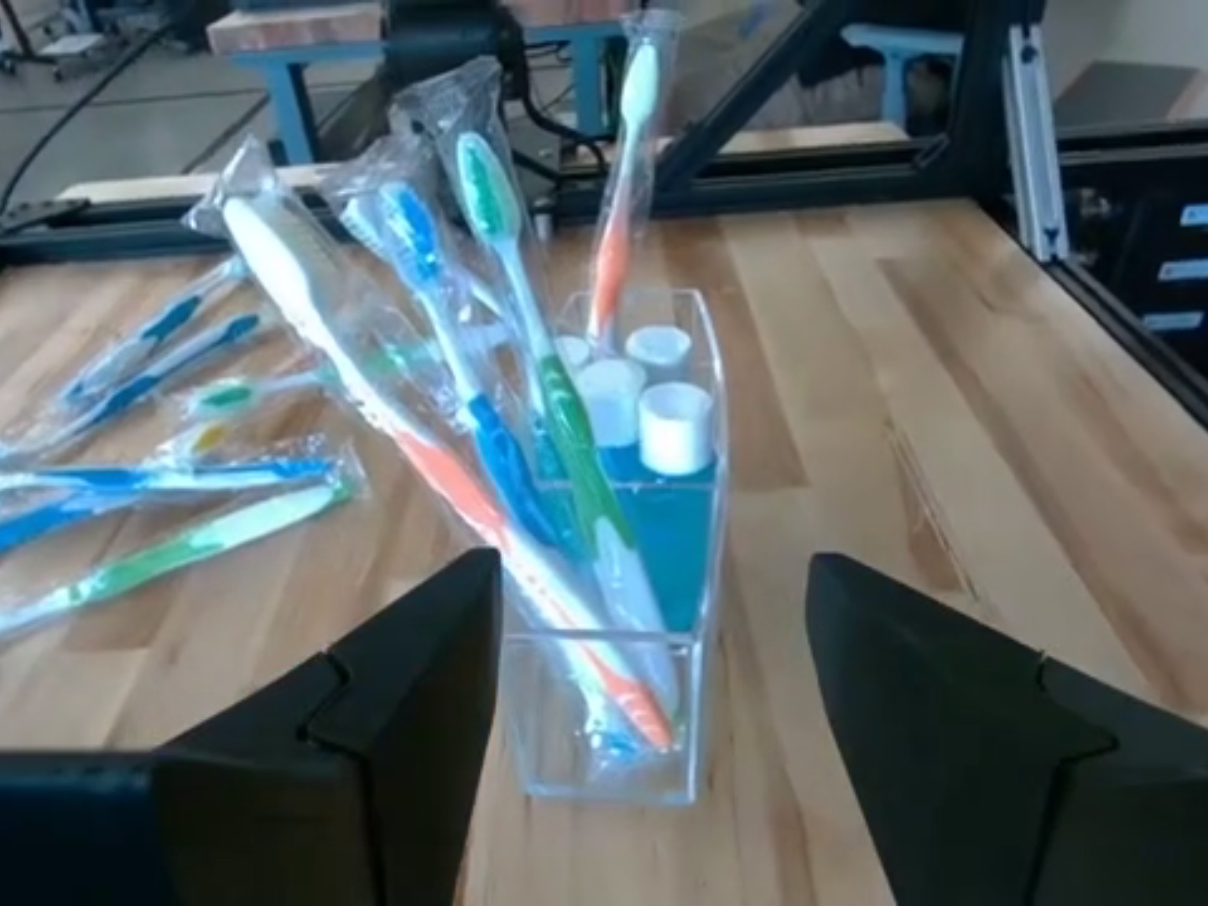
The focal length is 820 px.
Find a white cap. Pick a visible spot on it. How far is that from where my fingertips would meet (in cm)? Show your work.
Where the fingertips would meet: pixel (657, 601), depth ≈ 11.0 cm
White cap: pixel (673, 403), depth ≈ 24.6 cm
Forward = object depth - fingertip depth = 24.6 - 11.0 = 13.6 cm
Right of the fingertips ≈ 1.7 cm
Down from the fingertips ≈ -3.6 cm
Total distance = √(forward² + right² + down²) = √(13.6² + 1.7² + (-3.6)²) = 14.2 cm
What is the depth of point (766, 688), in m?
0.278
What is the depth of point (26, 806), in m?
0.035
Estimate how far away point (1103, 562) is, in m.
0.309
